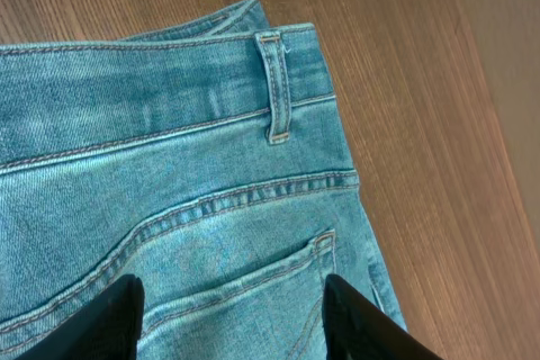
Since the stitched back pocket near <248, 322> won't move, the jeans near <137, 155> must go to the right in the image to meet it.
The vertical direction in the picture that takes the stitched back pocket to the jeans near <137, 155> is up.
